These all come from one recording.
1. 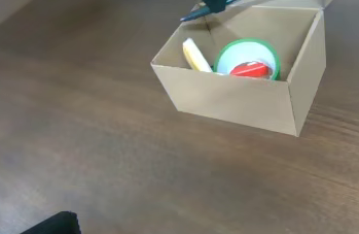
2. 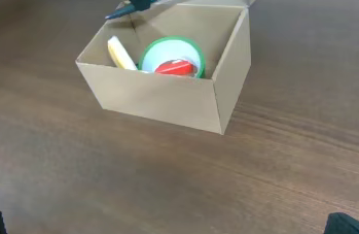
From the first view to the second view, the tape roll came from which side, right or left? Right.
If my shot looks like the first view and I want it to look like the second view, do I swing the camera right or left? Right.
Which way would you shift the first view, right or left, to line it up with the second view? Left.
